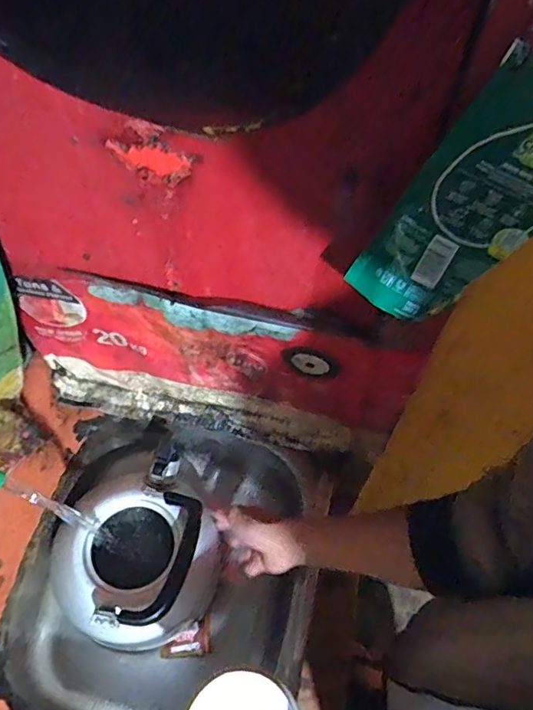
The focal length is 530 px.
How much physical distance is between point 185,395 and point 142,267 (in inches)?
10.02

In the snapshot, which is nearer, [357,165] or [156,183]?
[357,165]

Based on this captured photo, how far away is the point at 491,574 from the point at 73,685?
0.575 metres

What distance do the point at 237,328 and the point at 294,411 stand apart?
19.1 centimetres

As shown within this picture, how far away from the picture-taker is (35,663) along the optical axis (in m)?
0.683

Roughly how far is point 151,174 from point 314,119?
0.148 meters

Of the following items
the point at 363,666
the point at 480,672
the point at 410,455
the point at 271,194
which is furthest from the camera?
the point at 363,666

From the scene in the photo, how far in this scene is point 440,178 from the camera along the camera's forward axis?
1.119 ft

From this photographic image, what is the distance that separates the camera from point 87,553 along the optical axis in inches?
25.45

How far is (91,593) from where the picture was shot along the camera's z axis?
633 millimetres

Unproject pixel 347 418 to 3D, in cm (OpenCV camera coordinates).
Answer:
(10.5, 8.3, 67.8)

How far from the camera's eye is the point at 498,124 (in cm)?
30.4

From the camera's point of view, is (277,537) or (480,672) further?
(277,537)

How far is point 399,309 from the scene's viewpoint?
0.406m

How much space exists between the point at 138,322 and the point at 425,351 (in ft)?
1.088

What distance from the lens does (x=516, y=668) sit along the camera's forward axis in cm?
31.6

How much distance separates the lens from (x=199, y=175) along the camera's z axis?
42.8 cm

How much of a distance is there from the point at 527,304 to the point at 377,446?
28.2cm

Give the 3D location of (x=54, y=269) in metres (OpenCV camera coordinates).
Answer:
(-0.230, -0.093, 0.585)

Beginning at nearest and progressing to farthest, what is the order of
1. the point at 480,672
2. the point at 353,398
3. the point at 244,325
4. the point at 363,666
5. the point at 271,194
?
the point at 480,672, the point at 271,194, the point at 244,325, the point at 353,398, the point at 363,666

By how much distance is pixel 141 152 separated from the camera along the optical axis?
1.387 ft

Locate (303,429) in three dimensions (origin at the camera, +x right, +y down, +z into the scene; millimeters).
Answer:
(53, 106, 740)
